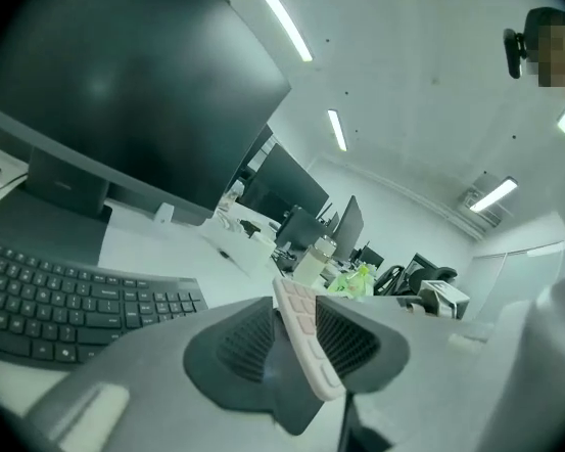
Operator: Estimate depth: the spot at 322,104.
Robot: 264.3 centimeters
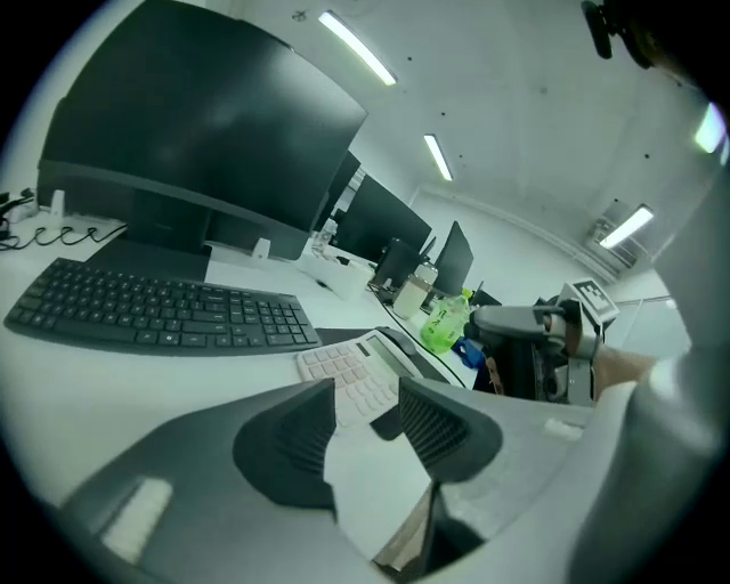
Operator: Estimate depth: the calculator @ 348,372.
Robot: 20.6 centimeters
